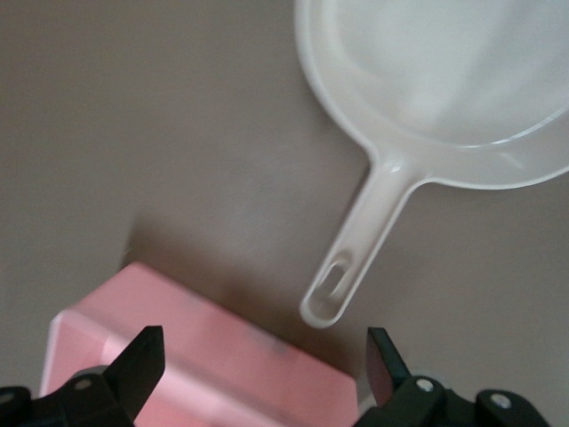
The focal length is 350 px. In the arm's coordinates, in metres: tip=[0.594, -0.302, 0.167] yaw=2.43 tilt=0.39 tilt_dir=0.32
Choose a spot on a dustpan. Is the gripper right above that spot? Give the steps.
Dustpan: at (444, 71)
Spot straight below the gripper: (313, 209)
Gap right in the picture ≈ 0.095 m
Gap up in the picture ≈ 0.116 m
Picture right, in the arm's axes = (cos(yaw), sin(yaw)) = (cos(2.43), sin(2.43)) = (-0.757, 0.653)
Picture up, in the arm's axes = (-sin(yaw), cos(yaw)) = (-0.653, -0.757)
Move = gap right × picture right + gap up × picture up = 0.095 × (-0.757, 0.653) + 0.116 × (-0.653, -0.757) = (-0.148, -0.026) m
Goal = tip + move = (0.594, -0.302) + (-0.148, -0.026) = (0.446, -0.328) m
Distance to move = √((-0.148)² + (-0.026)²) = 0.150 m
Lined up (within 0.02 m)? 0.150 ≥ 0.02, so no
